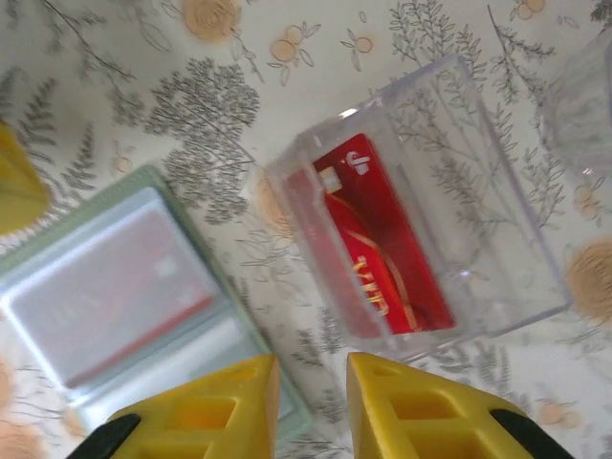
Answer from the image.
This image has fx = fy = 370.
To put the pale translucent cup dead centre, is aiming the camera a bit more to the left the correct fix?
Answer: no
If one sentence says the holder seen at (124, 306) is not left of centre and another says the holder seen at (124, 306) is not right of centre, which sentence is correct, the first or the second?
Answer: the second
Is the pale translucent cup more or less of a hazard to an arm working on the right side of the view than to one on the left?
Answer: more
If only the left half of the picture were blacked out, would the box seen at (496, 229) be mostly blacked out too?
Answer: no
